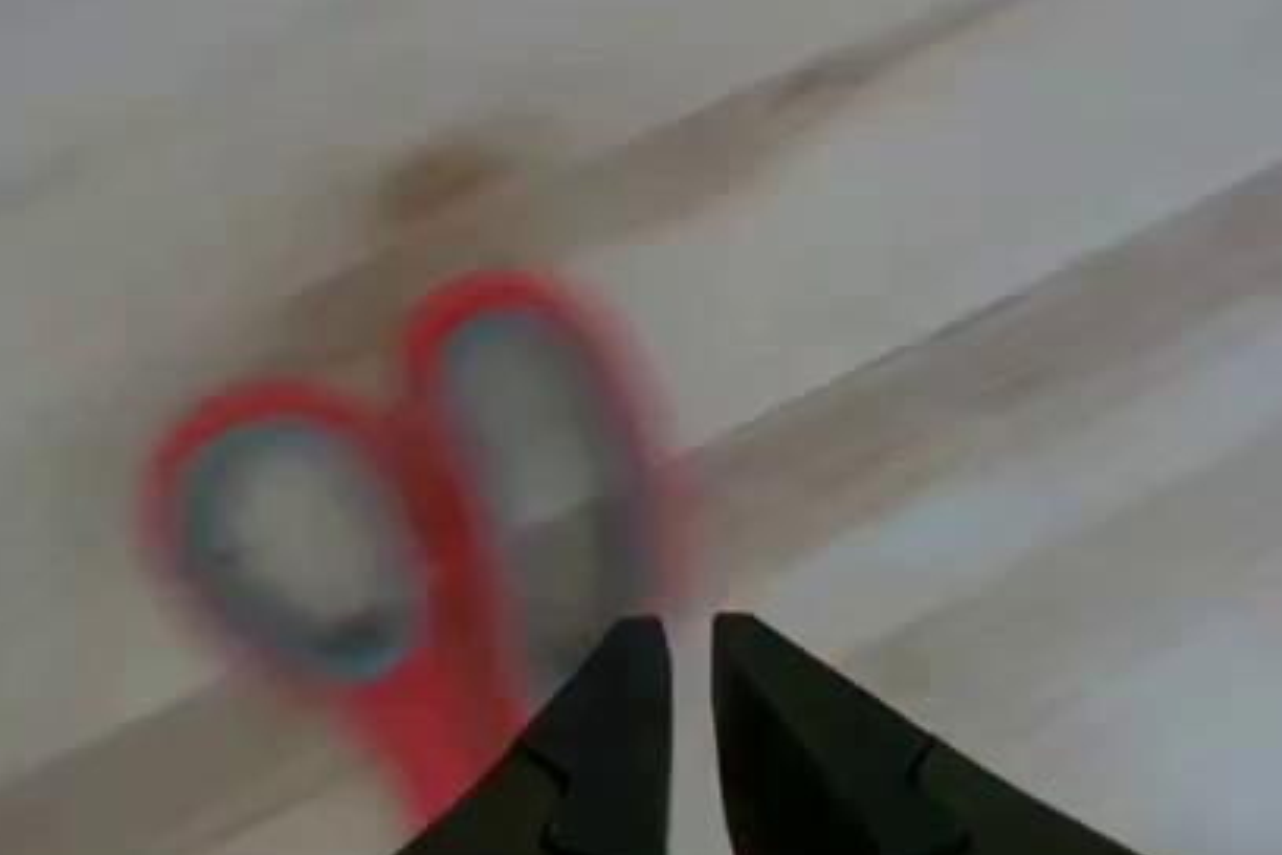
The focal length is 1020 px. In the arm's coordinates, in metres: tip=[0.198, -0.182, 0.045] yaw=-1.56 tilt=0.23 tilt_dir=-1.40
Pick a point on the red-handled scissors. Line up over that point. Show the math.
Red-handled scissors: pixel (397, 523)
Going straight down, the gripper lands at: (575, 491)
Offset right in the image ≈ -0.027 m
Offset up in the image ≈ -0.002 m
Image right, in the arm's axes = (cos(yaw), sin(yaw)) = (cos(-1.56), sin(-1.56)) = (0.011, -1.000)
Image up, in the arm's axes = (-sin(yaw), cos(yaw)) = (1.000, 0.011)
Move = offset right × image right + offset up × image up = -0.027 × (0.011, -1.000) + (-0.002) × (1.000, 0.011) = (-0.002, 0.027) m
Goal = tip + move = (0.198, -0.182) + (-0.002, 0.027) = (0.196, -0.155) m
Length of the move = √((-0.002)² + 0.027²) = 0.027 m
Lined up before moving (within 0.02 m)? 0.027 ≥ 0.02, so no
